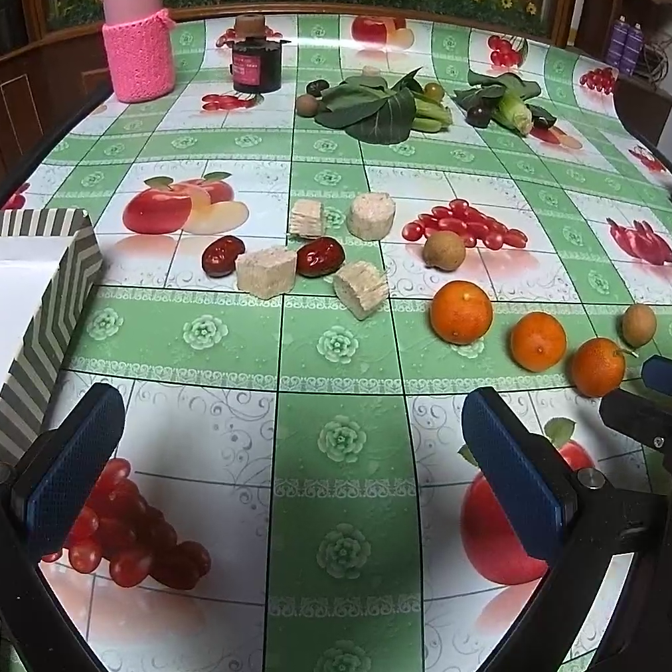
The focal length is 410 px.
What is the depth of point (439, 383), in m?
0.184
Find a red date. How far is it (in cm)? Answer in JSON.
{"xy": [321, 257], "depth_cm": 22.4}
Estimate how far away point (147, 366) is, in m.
0.188
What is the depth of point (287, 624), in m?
0.110
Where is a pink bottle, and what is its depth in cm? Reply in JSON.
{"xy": [137, 27], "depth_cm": 35.6}
